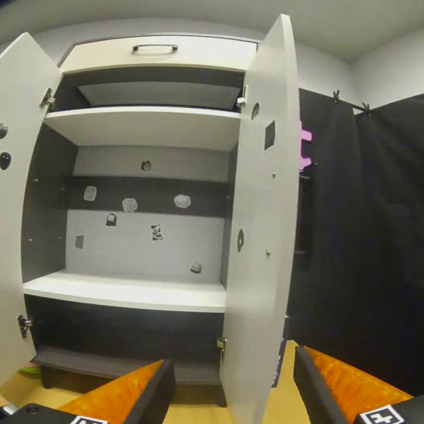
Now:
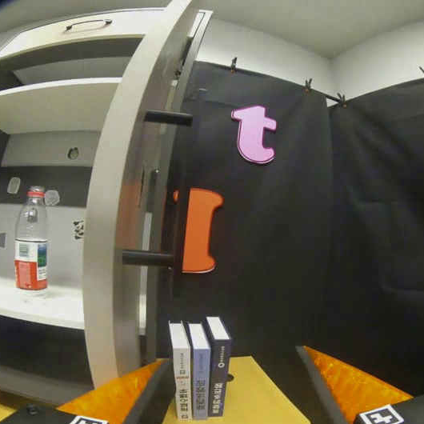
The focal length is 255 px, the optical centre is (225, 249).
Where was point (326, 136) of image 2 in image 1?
[354, 145]
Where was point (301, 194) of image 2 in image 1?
[335, 197]
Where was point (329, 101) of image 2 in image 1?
[355, 110]
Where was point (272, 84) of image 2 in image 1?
[305, 96]
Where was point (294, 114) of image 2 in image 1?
[326, 125]
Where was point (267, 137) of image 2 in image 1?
[305, 147]
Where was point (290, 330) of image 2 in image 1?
[323, 319]
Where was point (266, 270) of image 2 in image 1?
[307, 264]
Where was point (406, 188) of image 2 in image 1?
out of view
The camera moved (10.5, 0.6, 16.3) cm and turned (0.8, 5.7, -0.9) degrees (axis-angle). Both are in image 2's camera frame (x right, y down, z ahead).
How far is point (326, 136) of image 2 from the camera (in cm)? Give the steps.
Match in image 1: (354, 145)
Lens distortion: too large to triangulate
Depth ≈ 107.8 cm
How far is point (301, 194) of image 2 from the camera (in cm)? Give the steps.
Match in image 1: (335, 197)
Lens distortion: too large to triangulate
Depth ≈ 106.4 cm
